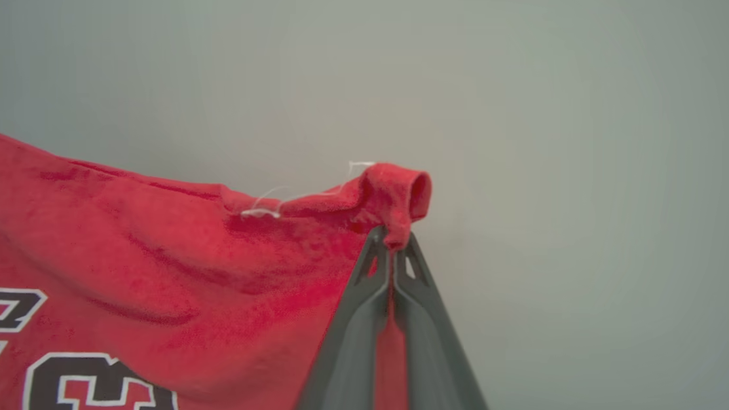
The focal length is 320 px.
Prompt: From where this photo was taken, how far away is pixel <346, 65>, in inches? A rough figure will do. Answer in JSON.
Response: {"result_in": 10}

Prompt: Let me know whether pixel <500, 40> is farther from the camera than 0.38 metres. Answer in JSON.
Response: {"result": false}

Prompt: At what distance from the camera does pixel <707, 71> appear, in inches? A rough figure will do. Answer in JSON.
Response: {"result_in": 8}

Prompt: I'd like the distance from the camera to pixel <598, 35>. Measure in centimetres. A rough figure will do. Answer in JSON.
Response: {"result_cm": 21}

